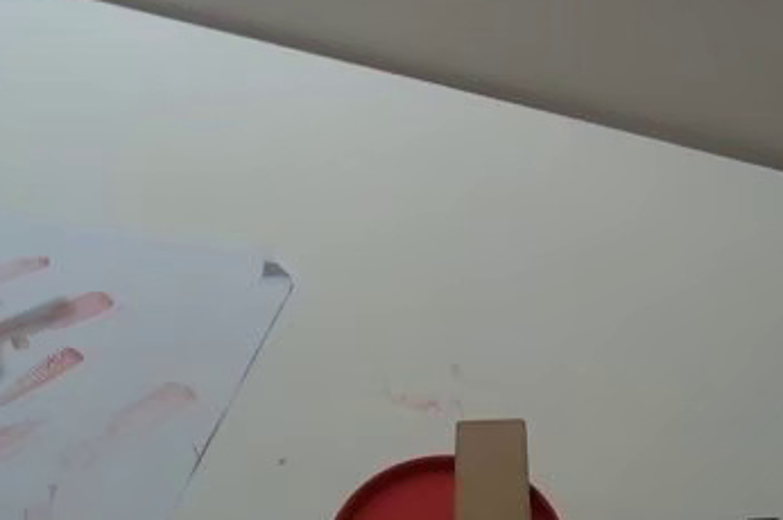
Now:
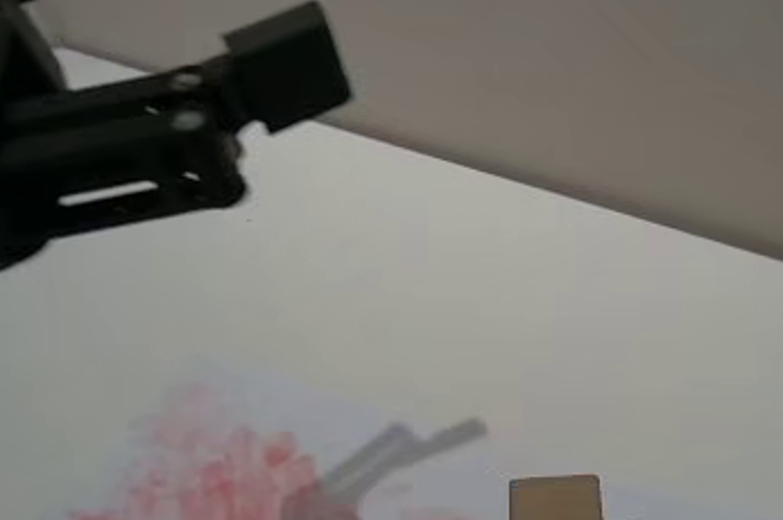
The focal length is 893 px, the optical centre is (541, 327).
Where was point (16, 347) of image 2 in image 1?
out of view
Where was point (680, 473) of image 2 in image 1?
[182, 218]
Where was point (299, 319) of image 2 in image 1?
out of view
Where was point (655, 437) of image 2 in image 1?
[160, 192]
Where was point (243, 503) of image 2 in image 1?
out of view
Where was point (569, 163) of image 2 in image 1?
out of view
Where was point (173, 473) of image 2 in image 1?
out of view
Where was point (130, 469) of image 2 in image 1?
out of view
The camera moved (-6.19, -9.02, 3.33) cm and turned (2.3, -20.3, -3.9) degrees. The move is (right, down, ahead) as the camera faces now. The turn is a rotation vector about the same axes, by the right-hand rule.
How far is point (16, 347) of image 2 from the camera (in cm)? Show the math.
Match in image 1: out of view, so can't triangulate
Estimated depth: about 45.5 cm
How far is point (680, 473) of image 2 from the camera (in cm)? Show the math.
Match in image 1: (182, 218)
Lens distortion: small
Corrected for the turn = (182, 218) rotated by (-2.3, 20.3, 3.9) degrees = (523, 249)
Disparity in y = 249 - 473 = -224 px
Pixels from centre = 249 - 327 = -78 px
Depth = (focal length * move down - pixels from centre * move ahead) / disparity = (893 * (-9.02) - (-78) * 3.33) / (-224) = (-8054.86 - (-259.74)) / (-224) = -7795.12 / (-224) = 34.8 cm
